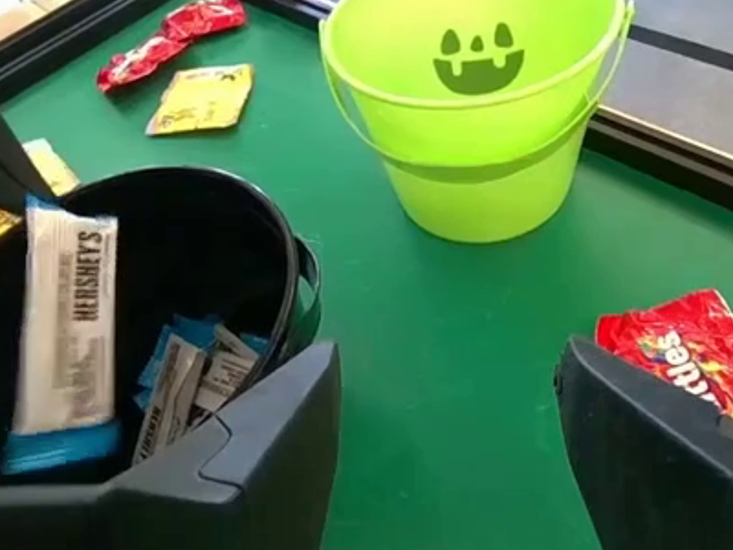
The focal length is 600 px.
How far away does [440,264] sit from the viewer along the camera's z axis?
34.7 centimetres

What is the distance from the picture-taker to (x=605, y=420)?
0.273ft

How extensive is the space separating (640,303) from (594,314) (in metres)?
0.025

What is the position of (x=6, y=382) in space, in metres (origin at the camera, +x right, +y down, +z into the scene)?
(-0.152, 0.045, 0.260)

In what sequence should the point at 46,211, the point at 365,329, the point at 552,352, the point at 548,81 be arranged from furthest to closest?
1. the point at 365,329
2. the point at 552,352
3. the point at 548,81
4. the point at 46,211

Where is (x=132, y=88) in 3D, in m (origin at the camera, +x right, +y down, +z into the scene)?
(-0.203, -0.163, 0.528)

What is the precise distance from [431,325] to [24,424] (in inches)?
7.83

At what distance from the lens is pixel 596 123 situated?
36.8 cm

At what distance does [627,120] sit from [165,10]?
0.468 meters

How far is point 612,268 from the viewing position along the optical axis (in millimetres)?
322

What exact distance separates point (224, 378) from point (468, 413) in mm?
117

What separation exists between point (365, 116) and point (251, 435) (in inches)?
9.49

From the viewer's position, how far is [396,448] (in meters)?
0.288

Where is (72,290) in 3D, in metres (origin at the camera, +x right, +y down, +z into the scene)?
(-0.095, 0.005, 0.199)

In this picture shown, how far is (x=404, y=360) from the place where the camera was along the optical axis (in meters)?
0.316

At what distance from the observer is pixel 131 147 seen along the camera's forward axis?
0.477 meters

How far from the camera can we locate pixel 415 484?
0.907 feet

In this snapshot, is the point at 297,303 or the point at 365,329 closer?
the point at 297,303

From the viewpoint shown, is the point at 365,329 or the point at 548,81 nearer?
the point at 548,81

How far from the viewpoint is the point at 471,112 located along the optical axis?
0.252 m

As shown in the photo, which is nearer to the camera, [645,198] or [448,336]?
[448,336]

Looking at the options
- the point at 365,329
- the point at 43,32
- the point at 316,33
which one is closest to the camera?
the point at 365,329

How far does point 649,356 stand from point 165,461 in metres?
0.269
